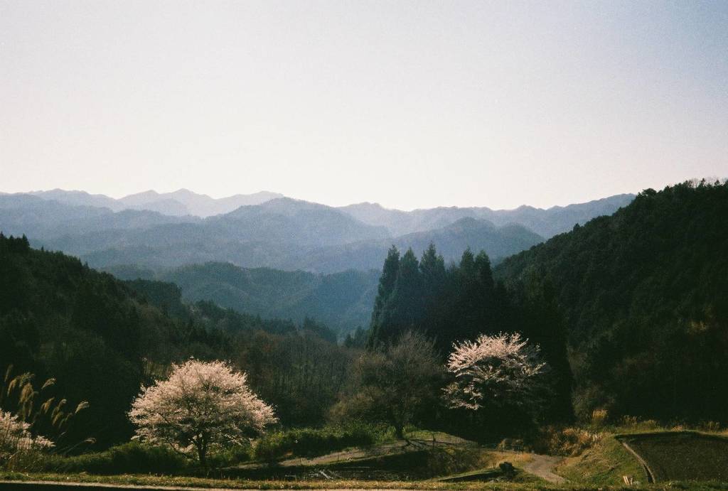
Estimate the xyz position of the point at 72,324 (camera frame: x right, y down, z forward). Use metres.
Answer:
(-35.78, 9.68, 57.94)

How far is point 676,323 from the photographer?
49531mm

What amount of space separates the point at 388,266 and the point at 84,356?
103ft

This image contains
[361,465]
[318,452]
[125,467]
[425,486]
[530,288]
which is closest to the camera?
[425,486]

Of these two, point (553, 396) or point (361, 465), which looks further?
point (553, 396)

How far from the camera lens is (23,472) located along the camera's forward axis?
35.7ft

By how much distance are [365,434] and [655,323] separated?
38.0m

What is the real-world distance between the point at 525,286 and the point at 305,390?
31.8m

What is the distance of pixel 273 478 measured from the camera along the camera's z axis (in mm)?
21047

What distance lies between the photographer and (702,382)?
39.8 metres

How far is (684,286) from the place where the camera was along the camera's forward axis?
54.9 m

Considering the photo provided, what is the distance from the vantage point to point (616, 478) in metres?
17.1

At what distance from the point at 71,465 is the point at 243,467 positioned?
28.0 ft

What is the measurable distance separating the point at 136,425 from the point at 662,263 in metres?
63.6

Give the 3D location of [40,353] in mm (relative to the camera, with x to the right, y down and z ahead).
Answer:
(-31583, 10562, 46188)

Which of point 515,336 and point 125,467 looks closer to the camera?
point 125,467

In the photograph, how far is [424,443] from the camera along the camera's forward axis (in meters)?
30.5

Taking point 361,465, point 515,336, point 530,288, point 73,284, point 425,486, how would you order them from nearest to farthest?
point 425,486
point 361,465
point 515,336
point 530,288
point 73,284

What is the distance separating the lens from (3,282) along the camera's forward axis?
55906mm

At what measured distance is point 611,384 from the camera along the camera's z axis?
45.7 meters

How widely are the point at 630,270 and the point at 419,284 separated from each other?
35158mm

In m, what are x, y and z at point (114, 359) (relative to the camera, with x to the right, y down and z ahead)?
(-25.21, 11.58, 47.81)

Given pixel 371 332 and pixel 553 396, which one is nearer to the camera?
pixel 553 396
